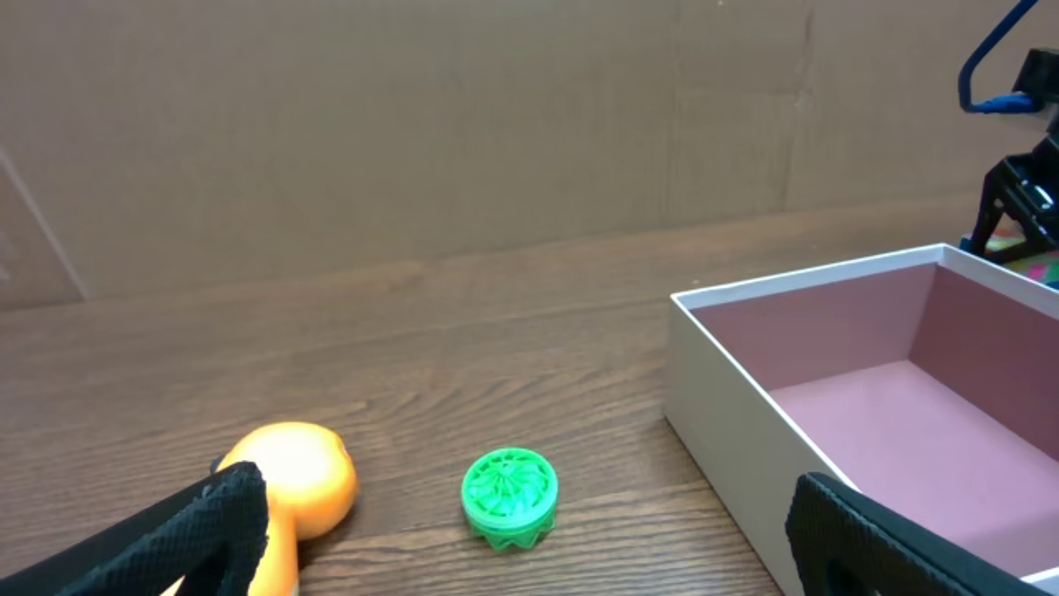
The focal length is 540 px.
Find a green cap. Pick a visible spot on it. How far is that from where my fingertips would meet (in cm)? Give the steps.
Where the fingertips would meet: pixel (527, 489), depth ≈ 9.5 cm
Green cap: pixel (508, 480), depth ≈ 28.4 cm
Forward = object depth − fingertip depth = 28.4 − 9.5 = 18.9 cm
Right of the fingertips ≈ -1.2 cm
Down from the fingertips ≈ 6.2 cm
Straight-line distance = √(forward² + right² + down²) = √(18.9² + (-1.2)² + 6.2²) = 19.9 cm
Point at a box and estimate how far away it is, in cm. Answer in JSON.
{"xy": [866, 366], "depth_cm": 37.2}
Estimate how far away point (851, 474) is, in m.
0.30
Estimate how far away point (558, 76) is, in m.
0.53
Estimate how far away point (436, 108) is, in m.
0.53
